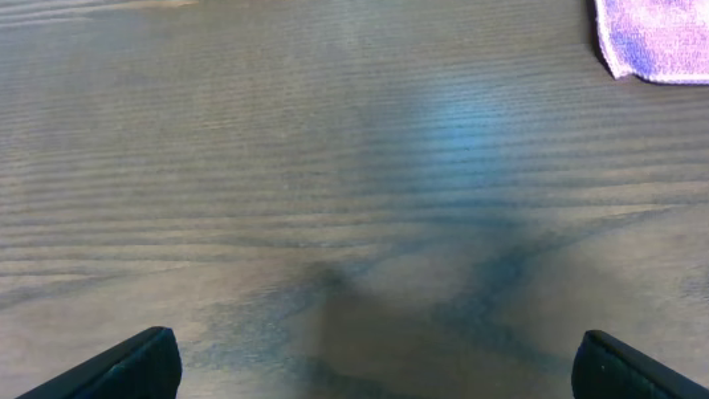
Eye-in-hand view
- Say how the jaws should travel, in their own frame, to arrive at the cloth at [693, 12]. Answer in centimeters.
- 17.1 cm to the right, 6.1 cm up, 17.6 cm forward
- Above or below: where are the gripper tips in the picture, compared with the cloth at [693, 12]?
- below
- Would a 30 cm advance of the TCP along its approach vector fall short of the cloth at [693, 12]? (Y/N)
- N
